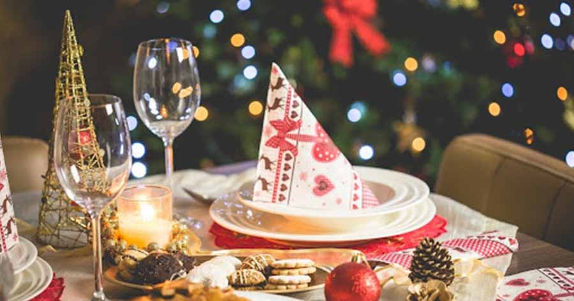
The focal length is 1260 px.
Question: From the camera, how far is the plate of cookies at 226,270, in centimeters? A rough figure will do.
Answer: 135

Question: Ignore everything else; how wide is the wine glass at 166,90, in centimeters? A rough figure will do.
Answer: 8

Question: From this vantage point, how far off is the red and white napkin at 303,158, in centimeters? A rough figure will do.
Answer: 154

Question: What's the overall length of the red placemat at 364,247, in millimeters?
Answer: 281

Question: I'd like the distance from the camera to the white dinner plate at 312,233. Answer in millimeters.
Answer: 1525

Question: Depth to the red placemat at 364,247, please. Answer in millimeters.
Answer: 1523

